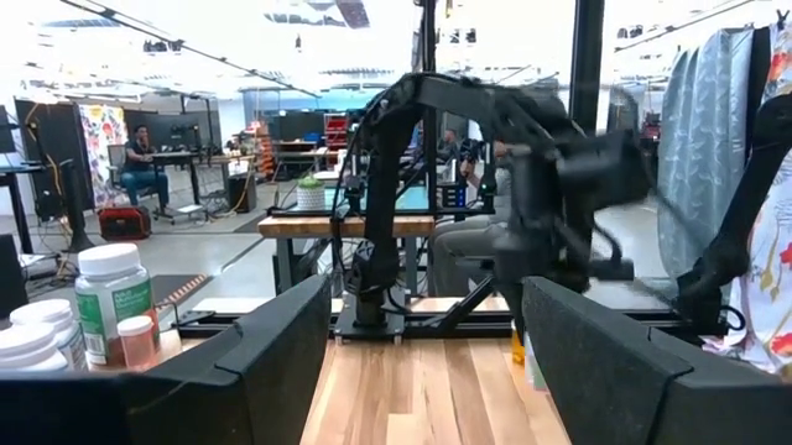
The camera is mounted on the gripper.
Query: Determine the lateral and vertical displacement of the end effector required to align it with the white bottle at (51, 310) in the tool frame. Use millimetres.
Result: 315 millimetres to the left, 133 millimetres down
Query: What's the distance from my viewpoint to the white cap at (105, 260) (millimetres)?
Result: 385 millimetres
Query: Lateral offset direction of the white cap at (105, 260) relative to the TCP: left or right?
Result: Left
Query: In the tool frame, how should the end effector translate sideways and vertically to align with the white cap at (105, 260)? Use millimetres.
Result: 295 millimetres to the left, 108 millimetres down
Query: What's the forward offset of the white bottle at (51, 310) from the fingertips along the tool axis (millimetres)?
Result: 203 millimetres
